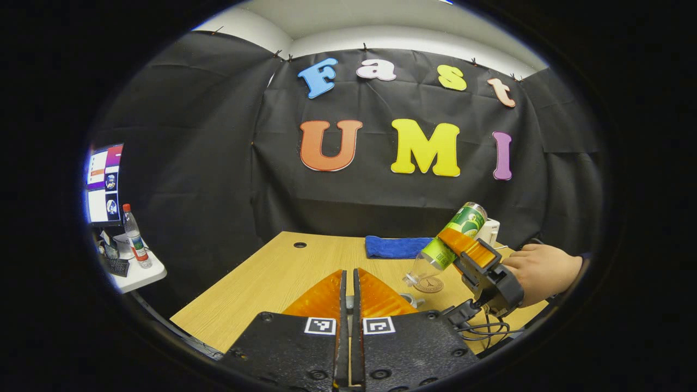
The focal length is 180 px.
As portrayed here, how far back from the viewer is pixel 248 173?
806 mm

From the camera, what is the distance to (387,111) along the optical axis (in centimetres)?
75.2

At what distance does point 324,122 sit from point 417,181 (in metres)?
0.577

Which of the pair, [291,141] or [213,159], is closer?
[213,159]

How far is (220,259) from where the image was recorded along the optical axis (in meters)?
0.640

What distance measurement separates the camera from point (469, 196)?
696 mm

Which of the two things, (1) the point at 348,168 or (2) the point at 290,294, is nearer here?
(2) the point at 290,294

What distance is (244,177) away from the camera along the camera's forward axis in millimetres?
782

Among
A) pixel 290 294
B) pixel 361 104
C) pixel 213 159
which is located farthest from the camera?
pixel 361 104

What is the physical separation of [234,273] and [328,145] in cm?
73.2

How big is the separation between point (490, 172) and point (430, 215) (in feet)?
1.405

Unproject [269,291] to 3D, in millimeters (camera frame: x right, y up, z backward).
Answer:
(-193, -256, -347)

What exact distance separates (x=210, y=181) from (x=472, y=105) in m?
1.438

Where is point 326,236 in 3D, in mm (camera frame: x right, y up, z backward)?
(-100, -190, -811)

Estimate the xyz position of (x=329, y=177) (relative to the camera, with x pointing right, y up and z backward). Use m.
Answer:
(-0.085, 0.124, -0.808)

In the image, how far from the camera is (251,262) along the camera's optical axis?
47.8 centimetres

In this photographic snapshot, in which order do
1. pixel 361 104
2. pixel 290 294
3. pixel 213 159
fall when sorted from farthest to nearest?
pixel 361 104
pixel 213 159
pixel 290 294

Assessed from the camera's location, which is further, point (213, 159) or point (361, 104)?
point (361, 104)

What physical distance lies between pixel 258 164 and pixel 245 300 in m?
0.766

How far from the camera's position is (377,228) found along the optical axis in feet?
2.587

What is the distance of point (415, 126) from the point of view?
729mm

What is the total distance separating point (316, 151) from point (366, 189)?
328 millimetres

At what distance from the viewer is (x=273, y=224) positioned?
87.2 centimetres
